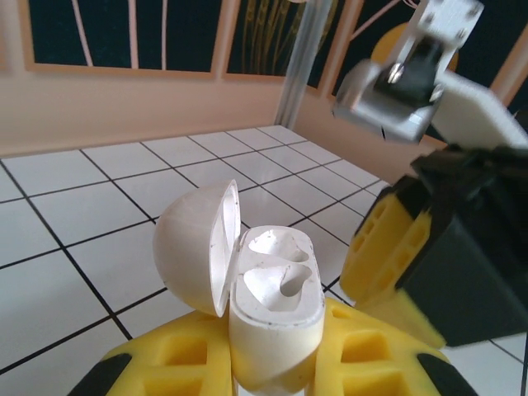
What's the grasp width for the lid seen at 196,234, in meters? Looks like 0.02 m.
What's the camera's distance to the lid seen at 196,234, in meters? 0.07 m from the camera.
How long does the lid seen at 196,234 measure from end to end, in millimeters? Roughly 28 mm.
